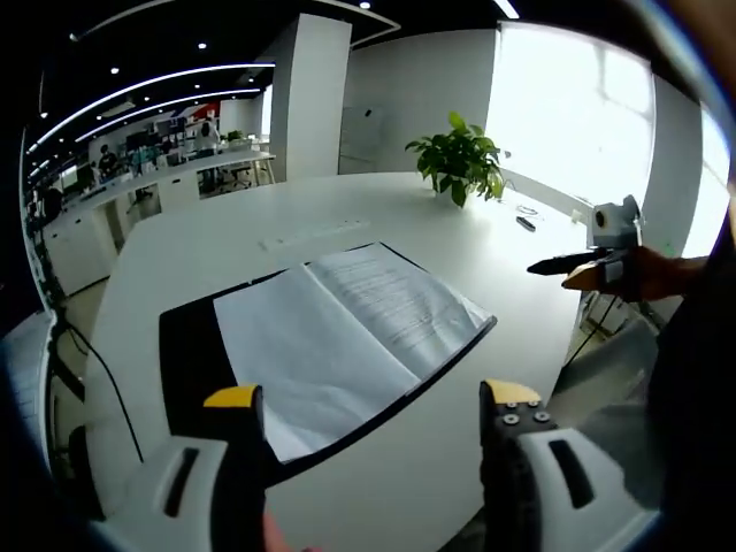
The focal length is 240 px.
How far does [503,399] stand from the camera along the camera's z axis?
76mm

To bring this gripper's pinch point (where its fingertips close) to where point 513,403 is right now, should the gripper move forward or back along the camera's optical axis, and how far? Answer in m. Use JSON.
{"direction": "back", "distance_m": 0.043}

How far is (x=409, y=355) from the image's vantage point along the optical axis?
29.3 cm

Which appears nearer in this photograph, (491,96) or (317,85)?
(491,96)

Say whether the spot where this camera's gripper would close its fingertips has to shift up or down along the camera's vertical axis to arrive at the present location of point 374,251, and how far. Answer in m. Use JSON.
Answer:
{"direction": "up", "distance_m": 0.112}

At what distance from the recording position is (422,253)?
1.788 feet

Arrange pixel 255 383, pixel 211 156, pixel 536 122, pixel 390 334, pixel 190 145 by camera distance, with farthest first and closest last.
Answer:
pixel 190 145
pixel 211 156
pixel 536 122
pixel 390 334
pixel 255 383

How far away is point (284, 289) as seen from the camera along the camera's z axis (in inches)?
15.17

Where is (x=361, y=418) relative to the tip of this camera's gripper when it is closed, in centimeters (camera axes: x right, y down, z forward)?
(-1.4, 9.2, 10.9)

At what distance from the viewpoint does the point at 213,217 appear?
64.4 centimetres

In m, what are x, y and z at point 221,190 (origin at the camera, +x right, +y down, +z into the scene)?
(-2.640, -1.507, 3.487)

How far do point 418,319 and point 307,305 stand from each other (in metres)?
0.167

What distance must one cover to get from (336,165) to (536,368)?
321.2 centimetres

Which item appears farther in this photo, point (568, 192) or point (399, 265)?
point (568, 192)

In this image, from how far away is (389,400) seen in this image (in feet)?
0.797

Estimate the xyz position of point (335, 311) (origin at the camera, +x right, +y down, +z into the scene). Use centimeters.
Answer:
(-5.3, 5.1, 35.1)

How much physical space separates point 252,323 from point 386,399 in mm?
215

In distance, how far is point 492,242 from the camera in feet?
2.152

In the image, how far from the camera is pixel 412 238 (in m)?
0.603

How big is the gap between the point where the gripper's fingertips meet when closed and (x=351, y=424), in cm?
14.2

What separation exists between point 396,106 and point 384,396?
334.9 cm

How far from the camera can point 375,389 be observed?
0.833ft

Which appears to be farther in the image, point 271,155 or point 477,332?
point 271,155

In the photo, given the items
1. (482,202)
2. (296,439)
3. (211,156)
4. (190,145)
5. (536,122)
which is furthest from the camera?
(190,145)

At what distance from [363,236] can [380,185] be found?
567mm

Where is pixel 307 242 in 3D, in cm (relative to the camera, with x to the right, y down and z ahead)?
(-14.6, -7.8, 53.9)

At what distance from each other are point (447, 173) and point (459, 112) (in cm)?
206.7
